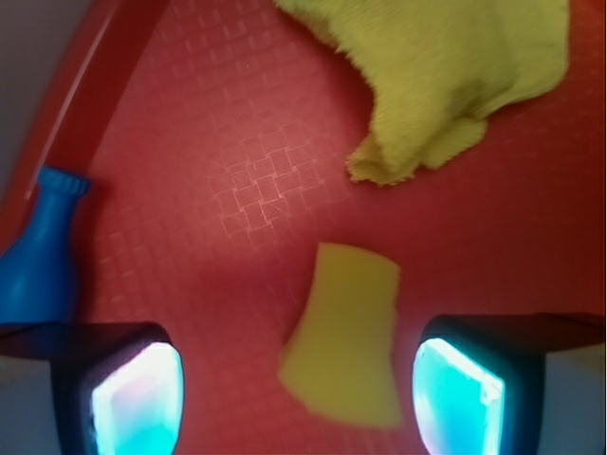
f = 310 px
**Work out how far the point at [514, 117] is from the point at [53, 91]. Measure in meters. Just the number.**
0.180

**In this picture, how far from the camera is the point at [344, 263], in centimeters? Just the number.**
11.8

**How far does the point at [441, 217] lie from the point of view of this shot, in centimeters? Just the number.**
11.8

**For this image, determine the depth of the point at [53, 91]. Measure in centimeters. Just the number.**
11.4

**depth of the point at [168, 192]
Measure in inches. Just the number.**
4.8

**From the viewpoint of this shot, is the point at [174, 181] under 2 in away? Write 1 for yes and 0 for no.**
0

